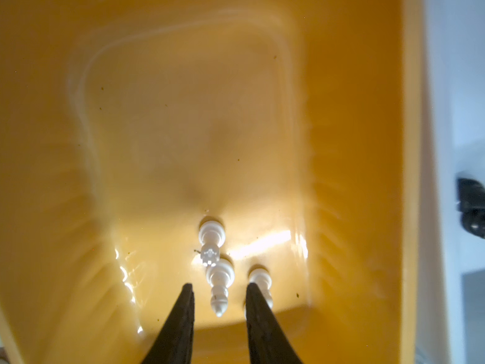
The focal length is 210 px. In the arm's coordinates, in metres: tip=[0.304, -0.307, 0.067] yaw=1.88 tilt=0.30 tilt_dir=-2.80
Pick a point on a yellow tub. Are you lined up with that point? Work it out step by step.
Yellow tub: pixel (11, 156)
Going straight down, the gripper lands at: (219, 250)
Error right in the image ≈ -0.092 m
Error up in the image ≈ 0.059 m
Image right, in the arm's axes = (cos(yaw), sin(yaw)) = (cos(1.88), sin(1.88)) = (-0.304, 0.953)
Image up, in the arm's axes = (-sin(yaw), cos(yaw)) = (-0.953, -0.304)
Move = error right × image right + error up × image up = -0.092 × (-0.304, 0.953) + 0.059 × (-0.953, -0.304) = (-0.028, -0.106) m
Target = tip + move = (0.304, -0.307) + (-0.028, -0.106) = (0.276, -0.413) m
Length of the move = √((-0.028)² + (-0.106)²) = 0.110 m
Lined up (within 0.02 m)? 0.110 ≥ 0.02, so no
